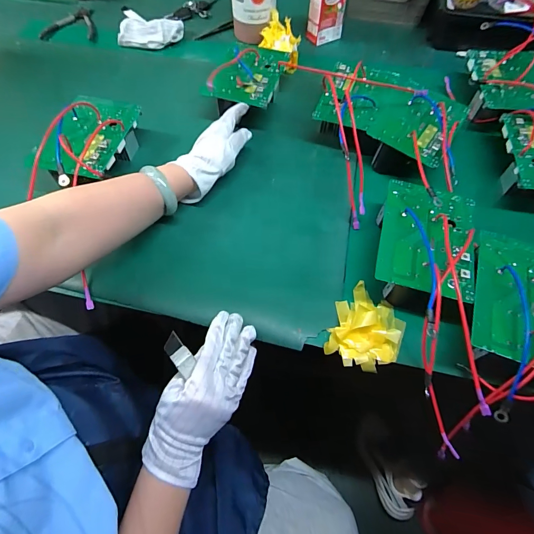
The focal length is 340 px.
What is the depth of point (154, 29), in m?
0.69
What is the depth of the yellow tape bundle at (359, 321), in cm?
40.1
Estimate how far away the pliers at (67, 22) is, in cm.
74.3
